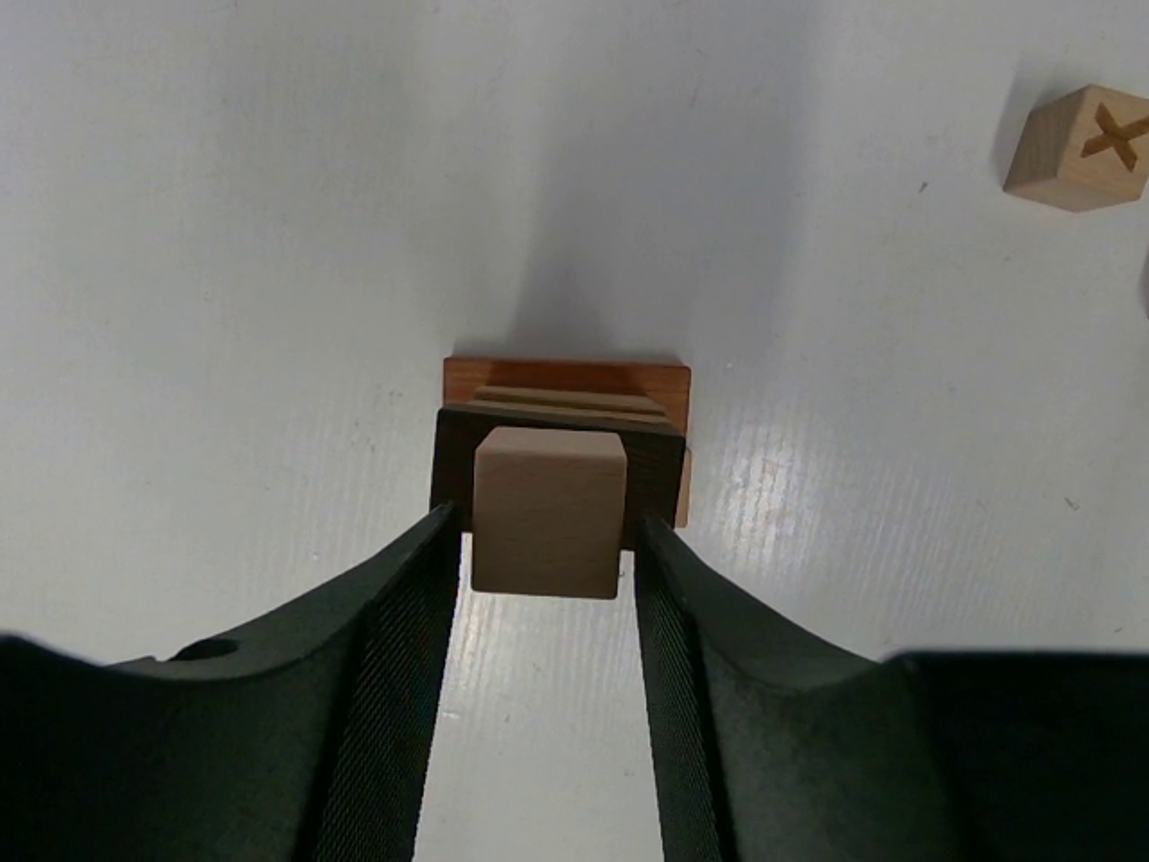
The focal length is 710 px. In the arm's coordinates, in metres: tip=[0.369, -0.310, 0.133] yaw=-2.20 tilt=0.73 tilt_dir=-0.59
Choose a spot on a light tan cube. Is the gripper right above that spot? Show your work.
Light tan cube: at (550, 510)
Spot straight below the gripper: (544, 518)
Error right in the image ~ 0.002 m
Error up in the image ~ 0.004 m
Image right, in the arm's axes = (cos(yaw), sin(yaw)) = (cos(-2.20), sin(-2.20)) = (-0.589, -0.808)
Image up, in the arm's axes = (-sin(yaw), cos(yaw)) = (0.808, -0.589)
Move = error right * image right + error up * image up = 0.002 * (-0.589, -0.808) + 0.004 * (0.808, -0.589) = (0.002, -0.004) m
Goal = tip + move = (0.369, -0.310) + (0.002, -0.004) = (0.371, -0.314) m
Distance to move = sqrt(0.002**2 + (-0.004)**2) = 0.004 m
Lined up (within 0.02 m)? 0.004 < 0.02, so yes
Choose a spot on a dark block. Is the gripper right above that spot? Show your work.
Dark block: at (657, 471)
Spot straight below the gripper: (544, 518)
Error right in the image ~ 0.025 m
Error up in the image ~ 0.006 m
Image right, in the arm's axes = (cos(yaw), sin(yaw)) = (cos(-2.20), sin(-2.20)) = (-0.589, -0.808)
Image up, in the arm's axes = (-sin(yaw), cos(yaw)) = (0.808, -0.589)
Move = error right * image right + error up * image up = 0.025 * (-0.589, -0.808) + 0.006 * (0.808, -0.589) = (-0.010, -0.024) m
Goal = tip + move = (0.369, -0.310) + (-0.010, -0.024) = (0.359, -0.334) m
Distance to move = sqrt((-0.010)**2 + (-0.024)**2) = 0.026 m
Lined up (within 0.02 m)? 0.026 >= 0.02, so no
